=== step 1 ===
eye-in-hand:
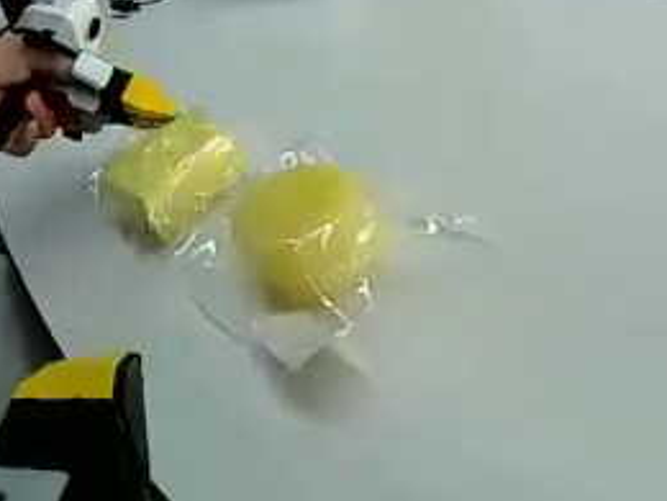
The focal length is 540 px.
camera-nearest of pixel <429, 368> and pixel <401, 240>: pixel <429, 368>
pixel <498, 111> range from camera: 350 mm
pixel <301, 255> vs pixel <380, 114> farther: pixel <380, 114>
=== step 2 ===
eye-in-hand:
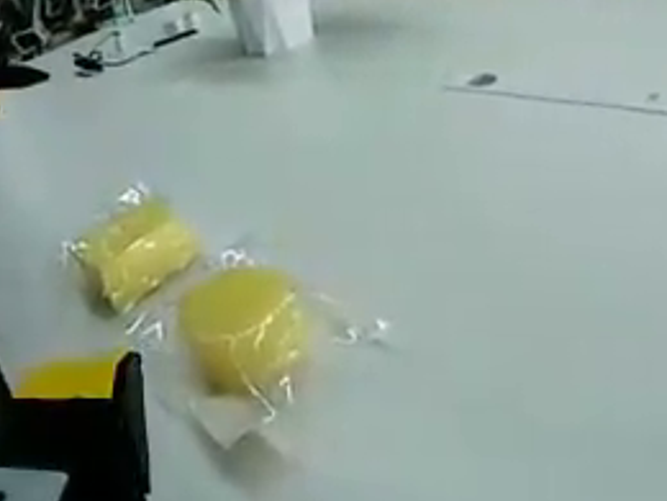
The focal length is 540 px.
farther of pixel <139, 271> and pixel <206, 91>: pixel <206, 91>
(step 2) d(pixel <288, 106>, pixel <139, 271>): 359 mm
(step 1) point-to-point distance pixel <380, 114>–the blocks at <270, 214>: 160 mm
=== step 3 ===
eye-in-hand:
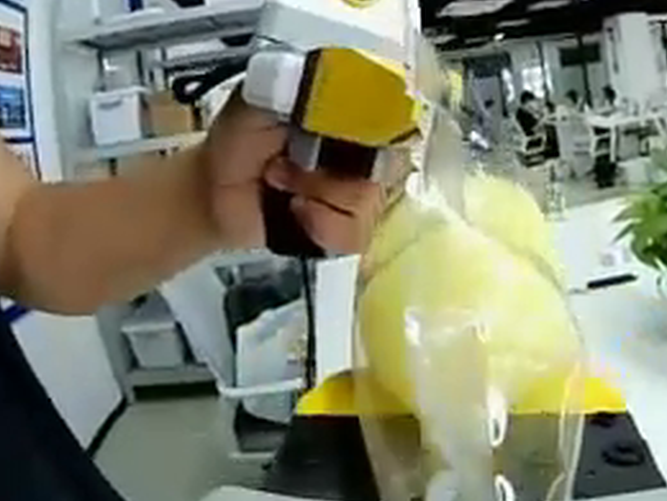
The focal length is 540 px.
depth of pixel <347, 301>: 1444 mm
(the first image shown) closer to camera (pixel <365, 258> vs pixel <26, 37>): pixel <365, 258>
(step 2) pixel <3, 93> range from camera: 1243 mm
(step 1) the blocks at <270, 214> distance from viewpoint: 282 mm
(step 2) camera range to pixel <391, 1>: 1097 mm
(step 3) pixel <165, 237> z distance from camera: 327 mm
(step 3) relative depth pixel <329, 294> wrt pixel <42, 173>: -630 mm
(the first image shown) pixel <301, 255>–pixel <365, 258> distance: 32 mm
